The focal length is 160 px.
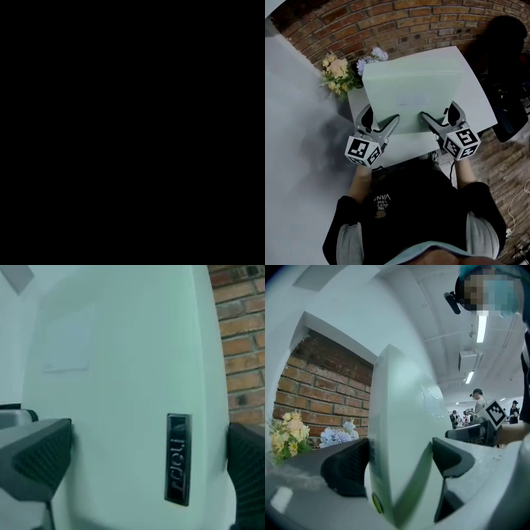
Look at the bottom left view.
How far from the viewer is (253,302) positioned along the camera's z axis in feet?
1.198

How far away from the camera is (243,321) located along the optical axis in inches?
15.64

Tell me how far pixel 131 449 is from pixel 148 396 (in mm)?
34

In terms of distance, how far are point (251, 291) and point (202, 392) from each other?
536 millimetres

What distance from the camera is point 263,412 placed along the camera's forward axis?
441 mm

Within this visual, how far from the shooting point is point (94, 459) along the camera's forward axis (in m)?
0.120

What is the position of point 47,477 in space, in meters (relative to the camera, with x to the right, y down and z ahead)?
(-0.051, 0.052, 0.100)

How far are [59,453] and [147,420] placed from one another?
65 mm

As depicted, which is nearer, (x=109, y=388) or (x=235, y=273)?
(x=109, y=388)

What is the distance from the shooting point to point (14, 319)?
1.810 feet

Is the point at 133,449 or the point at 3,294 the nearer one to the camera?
the point at 133,449

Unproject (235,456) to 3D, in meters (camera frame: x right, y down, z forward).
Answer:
(0.064, 0.041, 0.098)

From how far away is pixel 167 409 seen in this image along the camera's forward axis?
0.293 feet

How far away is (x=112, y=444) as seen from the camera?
0.111 m

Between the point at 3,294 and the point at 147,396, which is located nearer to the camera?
the point at 147,396

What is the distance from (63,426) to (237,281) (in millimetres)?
589

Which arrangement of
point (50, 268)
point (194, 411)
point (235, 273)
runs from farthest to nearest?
point (50, 268)
point (235, 273)
point (194, 411)

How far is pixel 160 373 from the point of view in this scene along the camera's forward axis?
0.301ft

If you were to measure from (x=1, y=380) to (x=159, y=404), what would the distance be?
666 mm

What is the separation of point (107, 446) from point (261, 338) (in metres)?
0.527

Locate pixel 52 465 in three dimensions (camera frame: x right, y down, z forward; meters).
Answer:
(-0.050, 0.045, 0.103)

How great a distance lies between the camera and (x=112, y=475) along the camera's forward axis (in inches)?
4.34

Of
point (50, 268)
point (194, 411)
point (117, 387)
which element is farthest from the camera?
point (50, 268)
